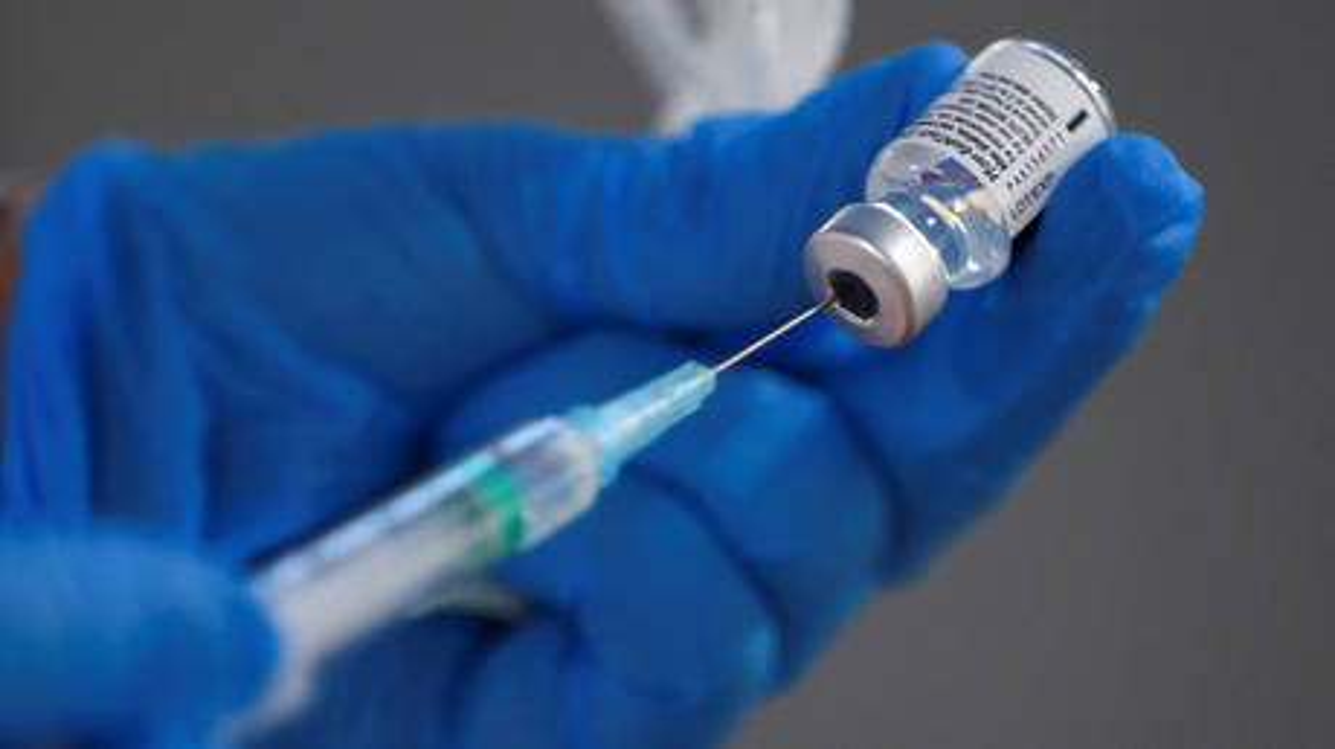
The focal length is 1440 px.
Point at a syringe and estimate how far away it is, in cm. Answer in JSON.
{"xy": [459, 521], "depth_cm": 12.2}
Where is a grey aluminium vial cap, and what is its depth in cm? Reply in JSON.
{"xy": [877, 274], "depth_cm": 13.2}
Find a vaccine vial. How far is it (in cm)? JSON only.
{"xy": [956, 190], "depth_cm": 13.6}
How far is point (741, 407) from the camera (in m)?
0.184
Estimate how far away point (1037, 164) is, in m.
0.137
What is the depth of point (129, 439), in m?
0.190
